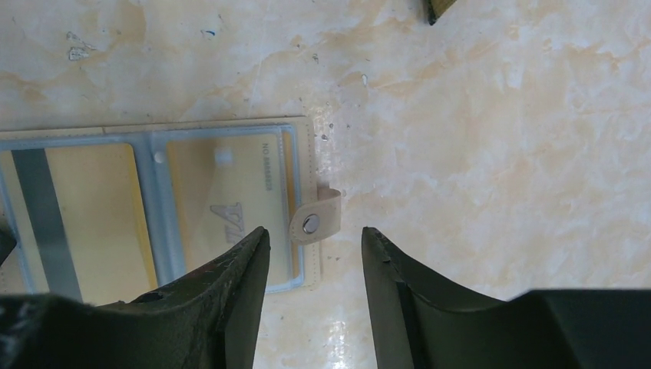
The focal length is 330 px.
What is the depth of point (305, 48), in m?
0.17
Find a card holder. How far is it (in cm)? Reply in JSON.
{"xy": [134, 199], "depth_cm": 16.7}
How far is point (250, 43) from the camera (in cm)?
16.6
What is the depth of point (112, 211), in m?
0.17
